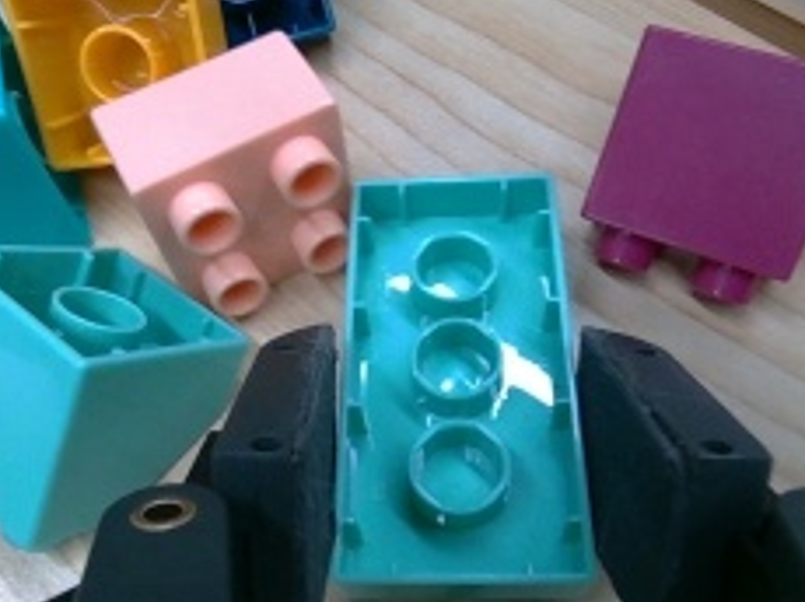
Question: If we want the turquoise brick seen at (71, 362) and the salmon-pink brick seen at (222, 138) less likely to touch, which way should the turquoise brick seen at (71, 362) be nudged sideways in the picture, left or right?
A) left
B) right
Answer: A

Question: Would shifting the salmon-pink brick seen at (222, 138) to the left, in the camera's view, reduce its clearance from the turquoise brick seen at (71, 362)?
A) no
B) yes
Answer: B

